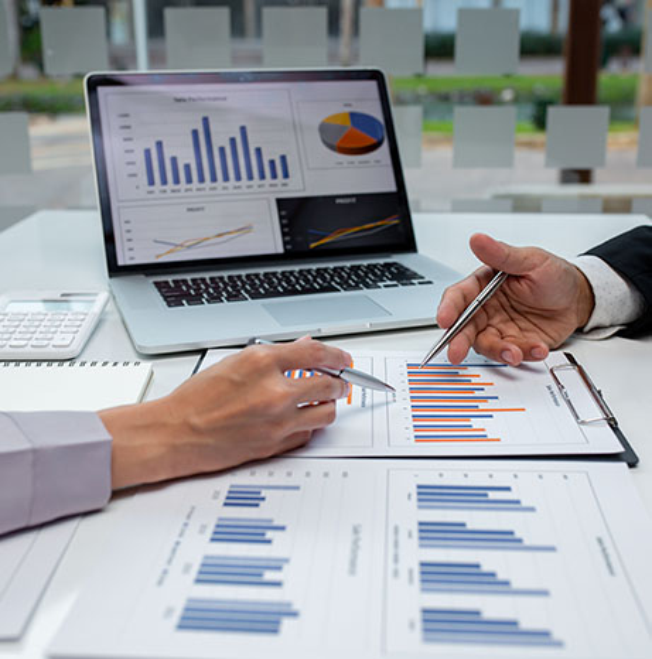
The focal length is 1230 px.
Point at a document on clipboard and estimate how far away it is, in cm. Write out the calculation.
Position in the image: (467, 409)
Edges: (200, 366), (611, 417)
Apparent size = sqrt((611 - 200)^2 + (417 - 366)^2) = 414 px
Real size ≈ 28.5 cm
Distance from the camera = focal length * real size / apparent size = 1230 * 28.5 / 414 = 84.7 cm
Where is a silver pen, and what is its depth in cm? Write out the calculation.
Position in the image: (342, 374)
Edges: (248, 341), (395, 391)
Apparent size = sqrt((395 - 248)^2 + (391 - 341)^2) = 155 px
Real size ≈ 10.7 cm
Distance from the camera = focal length * real size / apparent size = 1230 * 10.7 / 155 = 84.9 cm
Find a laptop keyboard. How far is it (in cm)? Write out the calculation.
Position in the image: (286, 284)
Edges: (159, 290), (427, 279)
Apparent size = sqrt((427 - 159)^2 + (290 - 279)^2) = 268 px
Real size ≈ 24.1 cm
Distance from the camera = focal length * real size / apparent size = 1230 * 24.1 / 268 = 110.6 cm
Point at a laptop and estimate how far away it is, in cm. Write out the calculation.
Position in the image: (255, 205)
Edges: (94, 154), (456, 273)
Apparent size = sqrt((456 - 94)^2 + (273 - 154)^2) = 381 px
Real size ≈ 36.4 cm
Distance from the camera = focal length * real size / apparent size = 1230 * 36.4 / 381 = 117.5 cm
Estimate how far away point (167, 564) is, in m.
0.69
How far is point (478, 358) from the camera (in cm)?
94.8
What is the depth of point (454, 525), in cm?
71.9
